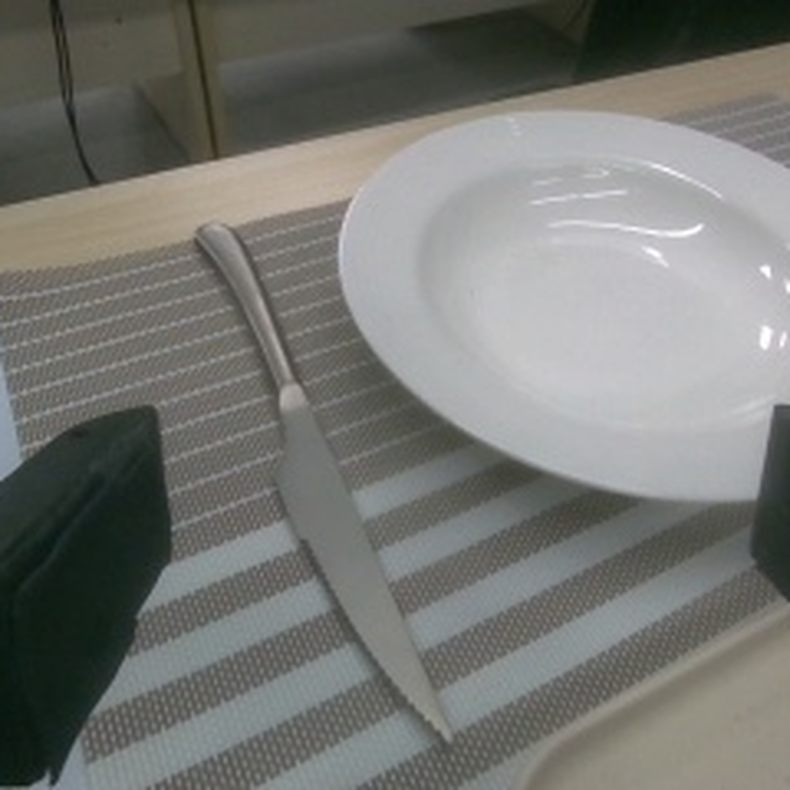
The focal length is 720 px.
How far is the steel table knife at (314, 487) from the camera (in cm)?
22.8
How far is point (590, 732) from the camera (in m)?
0.176
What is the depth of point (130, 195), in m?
0.369
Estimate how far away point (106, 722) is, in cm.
18.2
